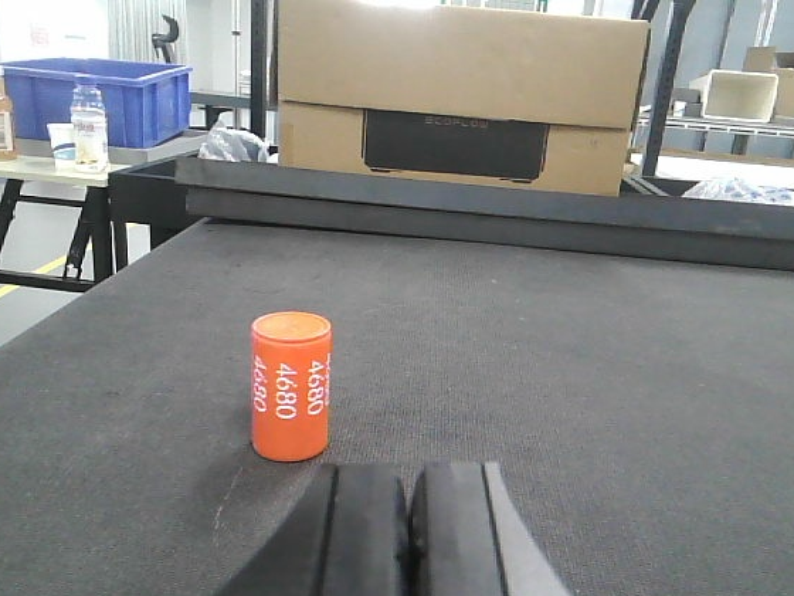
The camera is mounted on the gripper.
Query: If the blue bin at pixel 132,108 were shoved to the right across the picture, would it head toward the edge or the middle?
Result: The middle.
Query: Moving the blue bin at pixel 132,108 the least distance sideways to touch a side border, which border, left or right, would it touch?
Result: Left.
